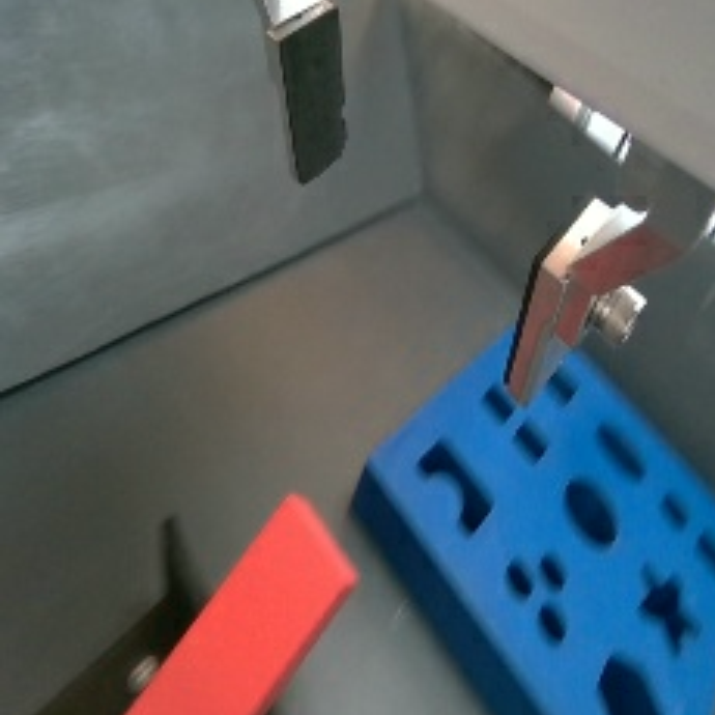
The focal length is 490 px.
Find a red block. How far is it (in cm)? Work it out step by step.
Location: (262, 620)
Opposite edges: (202, 616), (287, 679)
Apparent size = sqrt((287 - 202)^2 + (679 - 616)^2) = 106 px
True size ≈ 4.2 cm
Distance = focal length * true size / apparent size = 490 * 4.2 / 106 = 19.4 cm
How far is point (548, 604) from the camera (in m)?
0.303
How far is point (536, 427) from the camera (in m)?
0.382
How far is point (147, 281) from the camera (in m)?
0.375
